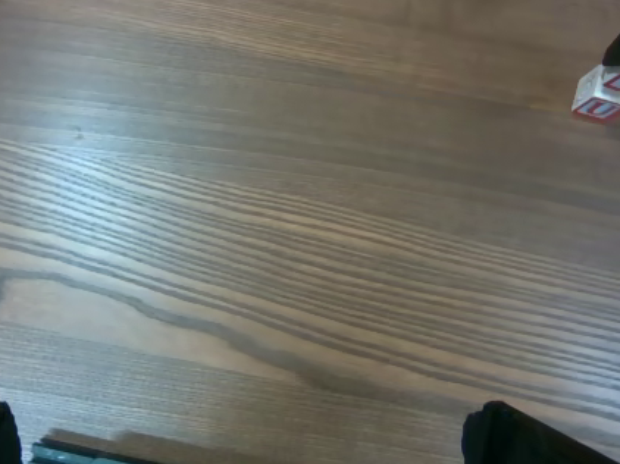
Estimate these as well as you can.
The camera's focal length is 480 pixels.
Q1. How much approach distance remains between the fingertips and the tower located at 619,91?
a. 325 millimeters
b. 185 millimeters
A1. a.

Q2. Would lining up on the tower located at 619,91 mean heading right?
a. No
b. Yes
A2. b.

